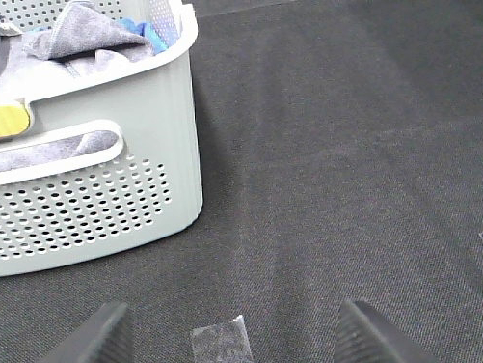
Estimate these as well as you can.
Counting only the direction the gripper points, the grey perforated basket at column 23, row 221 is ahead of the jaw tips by 0.24 m.
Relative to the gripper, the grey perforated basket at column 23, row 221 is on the left.
